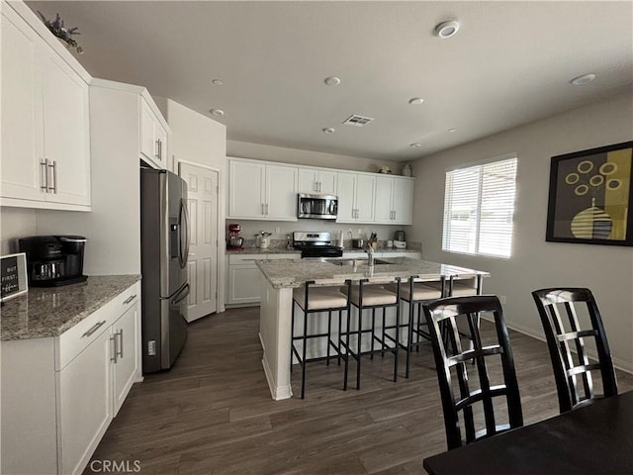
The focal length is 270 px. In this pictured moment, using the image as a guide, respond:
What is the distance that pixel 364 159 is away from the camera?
18.2 ft

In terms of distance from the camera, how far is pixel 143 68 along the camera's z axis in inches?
93.9

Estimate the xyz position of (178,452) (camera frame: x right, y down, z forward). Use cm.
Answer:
(-80, 125, 156)

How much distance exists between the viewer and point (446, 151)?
186 inches

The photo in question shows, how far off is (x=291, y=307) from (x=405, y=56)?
2177 millimetres

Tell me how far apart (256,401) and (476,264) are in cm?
371

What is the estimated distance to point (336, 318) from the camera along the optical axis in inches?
104

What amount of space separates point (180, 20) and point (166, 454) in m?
2.73

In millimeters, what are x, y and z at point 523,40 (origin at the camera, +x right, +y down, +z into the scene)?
(1468, -1398, 1893)

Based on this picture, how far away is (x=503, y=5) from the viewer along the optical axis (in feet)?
5.27

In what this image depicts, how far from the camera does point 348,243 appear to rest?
5.48m

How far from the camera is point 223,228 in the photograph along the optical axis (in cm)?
388

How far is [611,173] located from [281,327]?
11.6 ft

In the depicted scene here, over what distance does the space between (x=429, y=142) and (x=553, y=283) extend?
2.59 meters

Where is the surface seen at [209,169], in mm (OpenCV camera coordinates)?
(-1467, -926, 3650)

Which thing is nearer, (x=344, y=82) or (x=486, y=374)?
(x=486, y=374)

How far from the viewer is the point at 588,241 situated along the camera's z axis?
2.85m

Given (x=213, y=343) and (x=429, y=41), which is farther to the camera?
(x=213, y=343)

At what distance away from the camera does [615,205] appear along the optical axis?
2650mm

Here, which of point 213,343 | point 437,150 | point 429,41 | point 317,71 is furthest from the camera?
point 437,150

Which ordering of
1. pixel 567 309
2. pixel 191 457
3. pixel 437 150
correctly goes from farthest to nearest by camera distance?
pixel 437 150 → pixel 191 457 → pixel 567 309

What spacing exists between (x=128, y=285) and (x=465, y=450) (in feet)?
6.80

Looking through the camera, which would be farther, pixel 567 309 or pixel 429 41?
pixel 429 41
